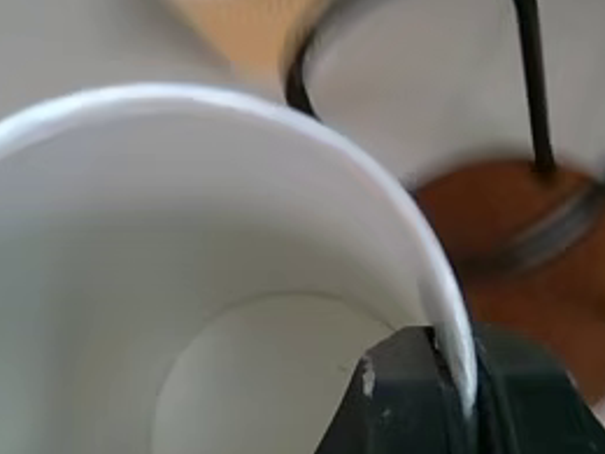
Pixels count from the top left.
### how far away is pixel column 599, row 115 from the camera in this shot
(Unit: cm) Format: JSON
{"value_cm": 32.2}

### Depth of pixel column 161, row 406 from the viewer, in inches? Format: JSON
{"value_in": 6.2}

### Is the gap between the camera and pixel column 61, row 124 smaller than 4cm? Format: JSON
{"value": false}

